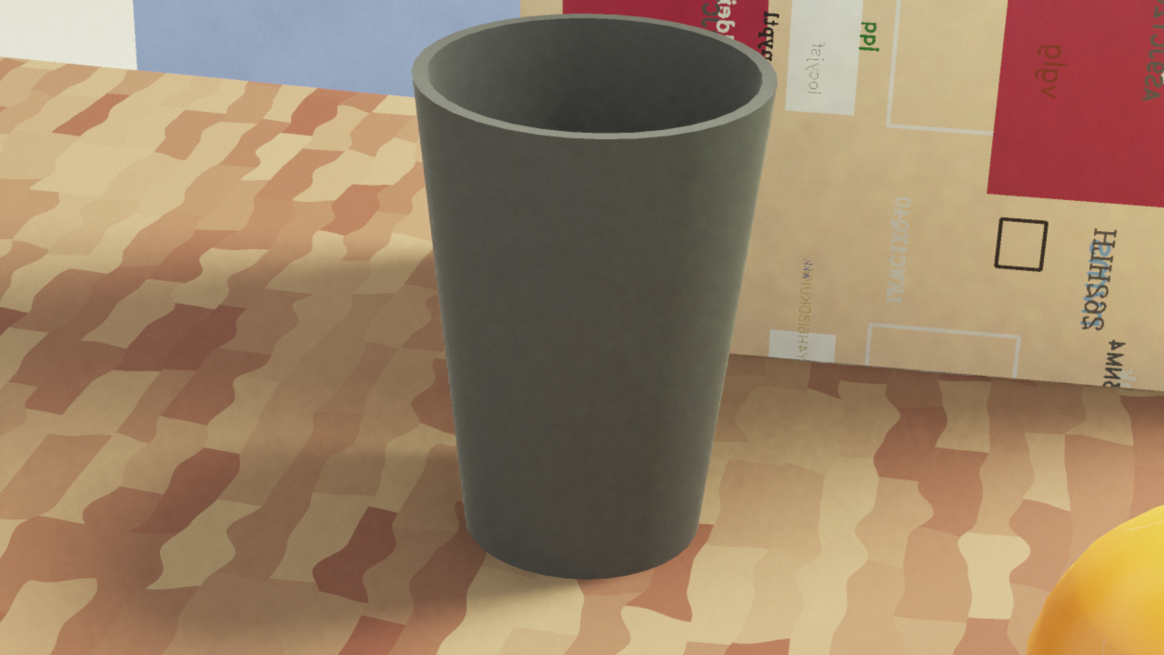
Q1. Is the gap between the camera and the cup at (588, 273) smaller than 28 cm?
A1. No.

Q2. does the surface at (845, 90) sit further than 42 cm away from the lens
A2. Yes.

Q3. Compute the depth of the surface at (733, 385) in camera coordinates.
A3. 57.1 cm.

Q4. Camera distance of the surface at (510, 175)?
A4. 44.3 cm.

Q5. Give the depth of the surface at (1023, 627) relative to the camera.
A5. 47.8 cm.

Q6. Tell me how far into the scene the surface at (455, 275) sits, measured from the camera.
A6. 46.7 cm.

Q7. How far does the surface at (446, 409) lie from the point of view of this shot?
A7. 55.6 cm.

